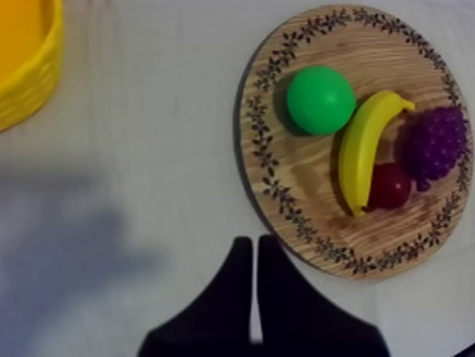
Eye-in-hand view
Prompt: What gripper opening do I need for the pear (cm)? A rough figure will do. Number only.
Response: 7

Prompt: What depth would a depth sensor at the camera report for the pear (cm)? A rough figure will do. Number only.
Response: 34

